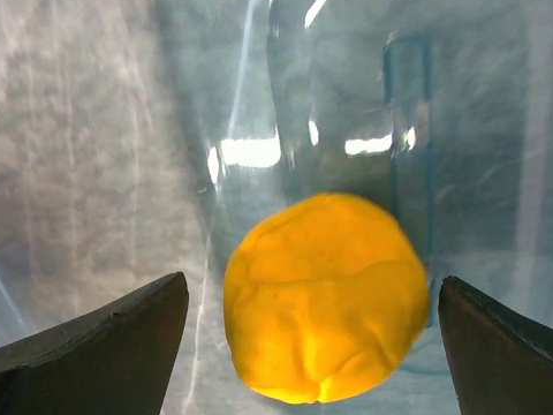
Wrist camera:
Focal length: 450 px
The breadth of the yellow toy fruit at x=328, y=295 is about 6.6 centimeters.
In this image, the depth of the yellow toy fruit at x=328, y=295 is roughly 13.6 centimeters.
